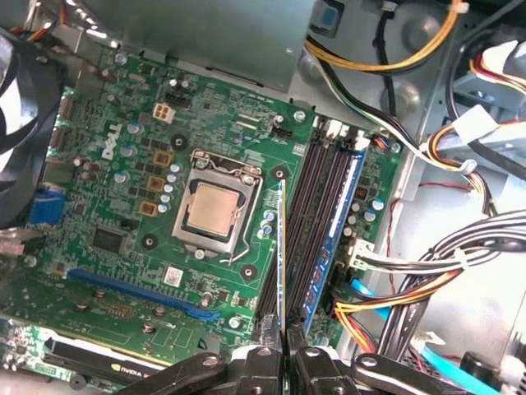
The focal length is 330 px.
### The CPU socket, length end to end? Reply in plain English.
About 71 mm.

### What's the grasp width for the CPU socket? Reply in plain English.
Best guess: 51 mm.

### From the camera, how far is the motherboard @ column 146, row 263? Reply in plain English.
The depth is 238 mm.

### What's farther from the viewpoint: the CPU socket or the fan? Reply in plain English.
Looks like the CPU socket.

